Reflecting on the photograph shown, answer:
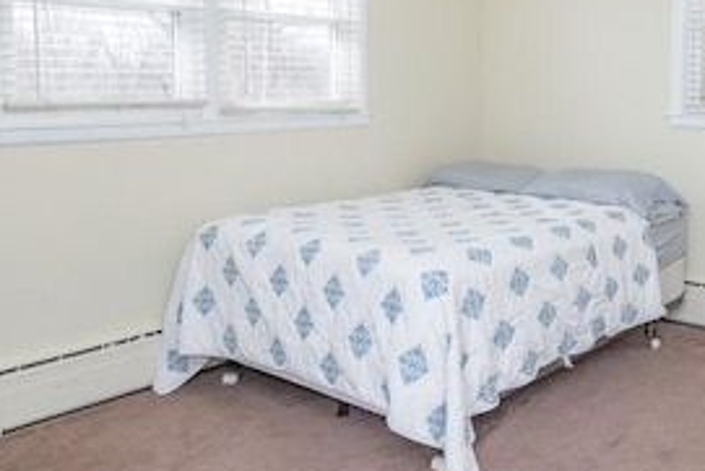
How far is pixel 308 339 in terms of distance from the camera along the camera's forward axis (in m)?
3.01

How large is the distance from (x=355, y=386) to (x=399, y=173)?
74.6 inches

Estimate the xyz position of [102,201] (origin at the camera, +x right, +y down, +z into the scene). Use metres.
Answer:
(-0.97, -0.15, 3.42)

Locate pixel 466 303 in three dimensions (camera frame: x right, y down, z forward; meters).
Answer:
(0.39, 0.22, 2.63)

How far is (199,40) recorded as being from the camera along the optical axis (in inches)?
142

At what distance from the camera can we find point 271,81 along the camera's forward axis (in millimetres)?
3907

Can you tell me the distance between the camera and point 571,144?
446cm

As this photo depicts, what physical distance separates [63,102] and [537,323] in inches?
78.7

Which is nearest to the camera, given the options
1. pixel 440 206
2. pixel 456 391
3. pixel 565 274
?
pixel 456 391

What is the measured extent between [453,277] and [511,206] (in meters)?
1.19

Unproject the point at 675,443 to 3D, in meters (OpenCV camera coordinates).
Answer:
(1.15, 0.74, 2.77)

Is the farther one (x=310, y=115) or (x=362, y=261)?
(x=310, y=115)

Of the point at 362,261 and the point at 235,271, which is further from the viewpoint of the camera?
the point at 235,271

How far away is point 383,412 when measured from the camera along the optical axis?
8.97 feet

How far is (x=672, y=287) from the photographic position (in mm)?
3876

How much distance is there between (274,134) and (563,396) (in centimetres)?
181

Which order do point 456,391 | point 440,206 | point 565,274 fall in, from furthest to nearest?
point 440,206, point 565,274, point 456,391

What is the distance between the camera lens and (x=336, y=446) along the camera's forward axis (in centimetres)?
294

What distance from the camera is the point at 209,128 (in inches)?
145

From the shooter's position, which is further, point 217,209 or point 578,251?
point 217,209

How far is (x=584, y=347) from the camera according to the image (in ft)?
10.4

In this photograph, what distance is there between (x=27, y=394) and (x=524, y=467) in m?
1.84

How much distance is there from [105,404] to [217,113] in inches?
50.6
